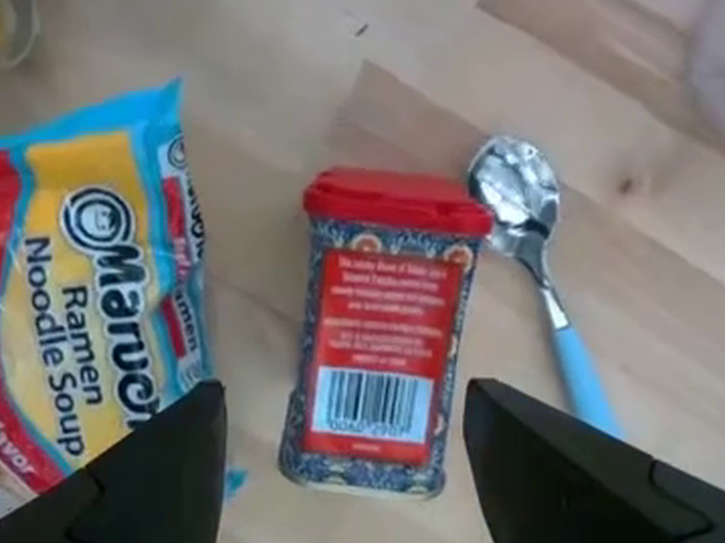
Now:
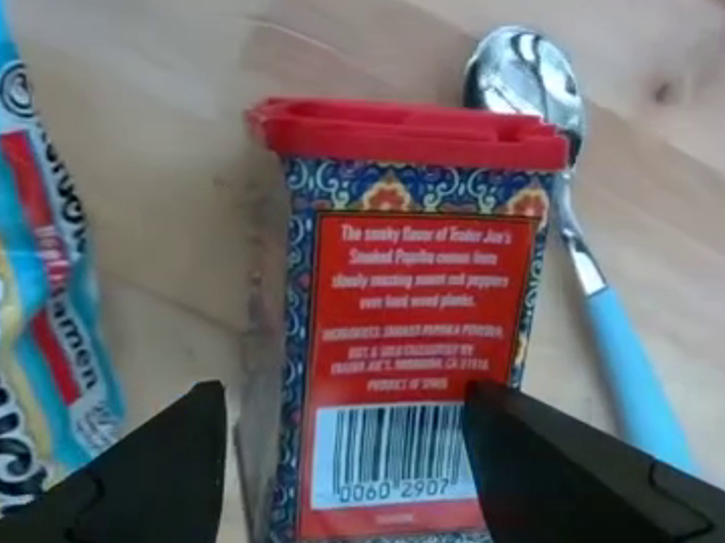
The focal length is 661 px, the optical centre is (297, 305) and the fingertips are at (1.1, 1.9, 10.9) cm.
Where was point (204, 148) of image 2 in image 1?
[290, 194]
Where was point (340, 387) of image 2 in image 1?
[335, 356]
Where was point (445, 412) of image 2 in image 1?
[403, 382]
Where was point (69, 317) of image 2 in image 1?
[184, 301]
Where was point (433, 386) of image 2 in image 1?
[395, 363]
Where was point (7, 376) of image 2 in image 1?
[144, 333]
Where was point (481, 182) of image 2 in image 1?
[426, 239]
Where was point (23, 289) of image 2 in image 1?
[161, 277]
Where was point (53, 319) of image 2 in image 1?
[174, 300]
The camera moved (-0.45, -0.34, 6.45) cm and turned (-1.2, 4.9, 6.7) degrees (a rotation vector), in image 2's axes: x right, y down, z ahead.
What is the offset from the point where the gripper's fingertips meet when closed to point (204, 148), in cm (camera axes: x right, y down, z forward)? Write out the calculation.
Same point in image 1: (290, 194)
Lens distortion: small
Without the rotation = (290, 194) rotated by (1.2, -4.9, -6.7) degrees = (219, 184)
Disparity in y = 184 − 148 = 36 px
Pixels from centre = 184 − 305 = -121 px
Depth = (focal length × move down − pixels from centre × move ahead) / disparity = (661 × (-0.34) − (-121) × 6.45) / 36 = (-224.74 − (-780.45)) / 36 = 555.71 / 36 = 15.4 cm
Right of the camera = (x − centre x) × depth / focal length = (204 − 297) × 15.4 / 661 = -2.2 cm
Down from the camera = (y − centre y) × depth / focal length = (148 − 305) × 15.4 / 661 = -3.7 cm
From the fingertips = (right, down, depth) − fingertips = (-2.2, -3.7, 15.4) − (1.1, 1.9, 10.9) = (-3.3, -5.6, 4.5) cm
Between the fingers? no
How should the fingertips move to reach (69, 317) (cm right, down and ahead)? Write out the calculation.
Same point in image 1: (184, 301)
Lens distortion: small
Without the rotation = (184, 301) rotated by (1.2, -4.9, -6.7) degrees = (124, 304)
Disparity in x = 124 − 69 = 55 px
Pixels from centre = 124 − 297 = -173 px
Depth = (focal length × move right − pixels from centre × move ahead) / disparity = (661 × (-0.45) − (-173) × 6.45) / 55 = (-297.45 − (-1115.85)) / 55 = 818.4 / 55 = 14.9 cm
Right of the camera = (x − centre x) × depth / focal length = (69 − 297) × 14.9 / 661 = -5.1 cm
Down from the camera = (y − centre y) × depth / focal length = (317 − 305) × 14.9 / 661 = 0.3 cm
From the fingertips = (right, down, depth) − fingertips = (-5.1, 0.3, 14.9) − (1.1, 1.9, 10.9) = (-6.2, -1.6, 4.0) cm
Between the fingers? no
